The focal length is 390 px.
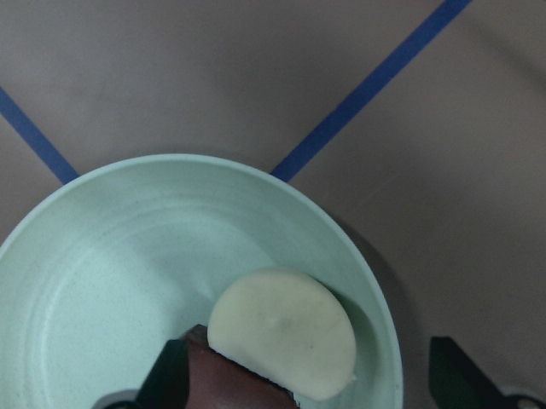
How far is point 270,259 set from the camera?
0.632 ft

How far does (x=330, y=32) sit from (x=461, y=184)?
10.1 cm

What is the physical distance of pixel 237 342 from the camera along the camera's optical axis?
0.514 feet

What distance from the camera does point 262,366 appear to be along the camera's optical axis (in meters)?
0.156

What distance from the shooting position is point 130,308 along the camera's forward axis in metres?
0.200

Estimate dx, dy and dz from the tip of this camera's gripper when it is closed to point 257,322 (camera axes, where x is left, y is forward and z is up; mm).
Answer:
(20, -5, 12)

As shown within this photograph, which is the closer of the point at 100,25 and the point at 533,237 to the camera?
the point at 533,237

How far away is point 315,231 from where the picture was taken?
0.180m

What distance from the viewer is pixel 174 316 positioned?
198mm

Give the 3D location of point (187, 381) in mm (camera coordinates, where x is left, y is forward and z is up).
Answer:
(33, 145, -65)

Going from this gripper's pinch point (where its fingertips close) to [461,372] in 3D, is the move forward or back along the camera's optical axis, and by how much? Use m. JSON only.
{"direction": "back", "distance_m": 0.042}

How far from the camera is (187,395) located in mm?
145

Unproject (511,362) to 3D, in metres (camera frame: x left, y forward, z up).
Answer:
(-0.111, 0.186, -0.076)

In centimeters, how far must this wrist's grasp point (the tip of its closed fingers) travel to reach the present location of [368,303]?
3.5

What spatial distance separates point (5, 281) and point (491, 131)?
25.1 centimetres

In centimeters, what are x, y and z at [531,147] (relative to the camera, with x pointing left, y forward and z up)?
(-12.4, 19.2, 2.7)

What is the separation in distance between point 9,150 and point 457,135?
23.3 cm

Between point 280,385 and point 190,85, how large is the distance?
0.493ft

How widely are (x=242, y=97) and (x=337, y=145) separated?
0.055 m

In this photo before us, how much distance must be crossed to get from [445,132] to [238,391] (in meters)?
0.153

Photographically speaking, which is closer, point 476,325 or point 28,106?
point 476,325

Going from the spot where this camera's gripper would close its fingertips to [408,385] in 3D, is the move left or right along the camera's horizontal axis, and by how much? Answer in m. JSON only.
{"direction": "right", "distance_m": 0.051}

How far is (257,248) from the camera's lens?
0.194 meters

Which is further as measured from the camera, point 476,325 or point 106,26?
point 106,26

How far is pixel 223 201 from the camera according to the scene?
19.1 centimetres
